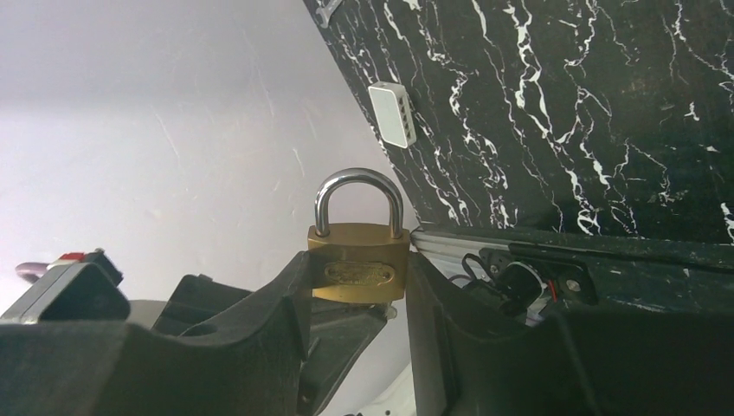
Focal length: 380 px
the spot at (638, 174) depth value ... 36.4 cm.
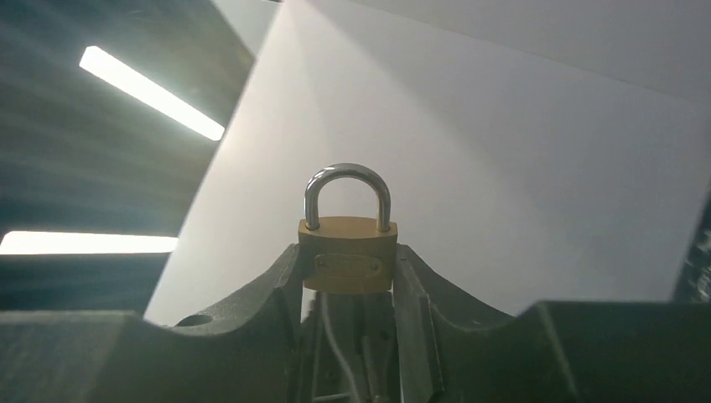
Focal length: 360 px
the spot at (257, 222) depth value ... 82.0 cm.
